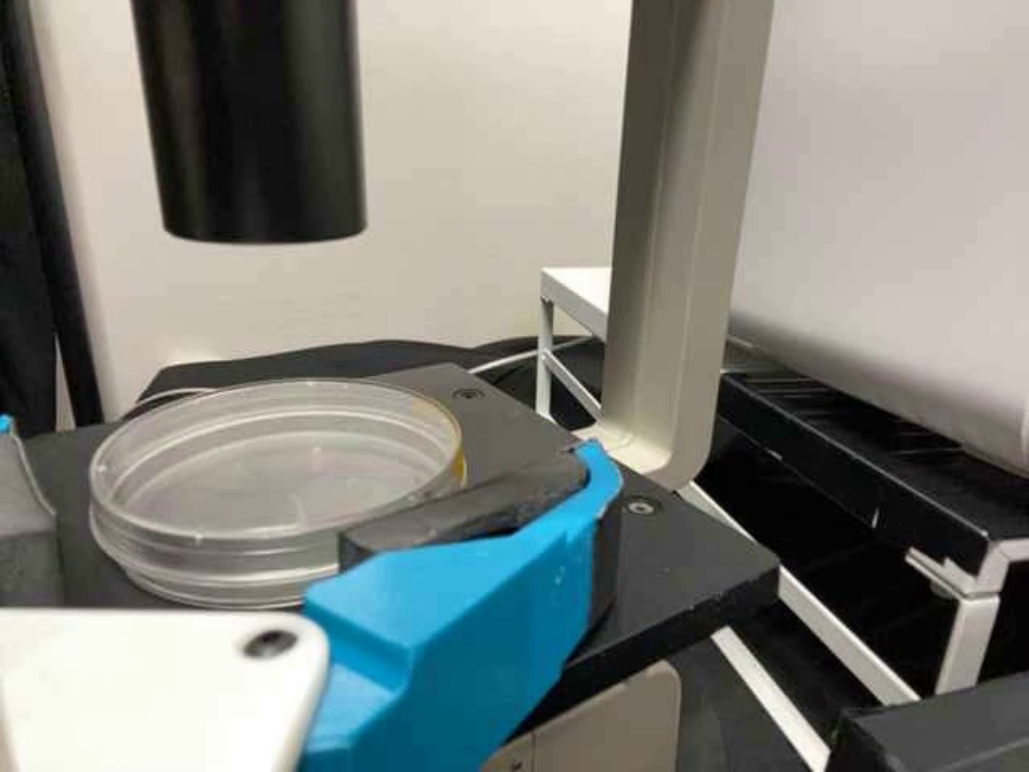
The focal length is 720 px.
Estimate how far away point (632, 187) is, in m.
0.244
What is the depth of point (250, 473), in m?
0.181
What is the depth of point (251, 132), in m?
0.140
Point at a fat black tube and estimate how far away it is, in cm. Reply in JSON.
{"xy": [256, 129], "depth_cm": 14.0}
